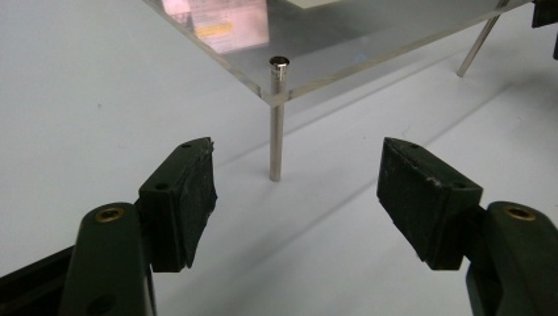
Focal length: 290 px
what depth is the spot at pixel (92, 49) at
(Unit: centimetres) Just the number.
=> 19.1
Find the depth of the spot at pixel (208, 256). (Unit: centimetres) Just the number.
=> 12.8
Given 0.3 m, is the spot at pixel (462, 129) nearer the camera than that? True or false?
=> True.
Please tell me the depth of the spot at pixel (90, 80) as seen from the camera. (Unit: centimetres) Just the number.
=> 17.4
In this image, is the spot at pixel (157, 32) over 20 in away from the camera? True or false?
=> False.
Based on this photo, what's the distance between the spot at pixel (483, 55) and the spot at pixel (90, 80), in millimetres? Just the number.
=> 350
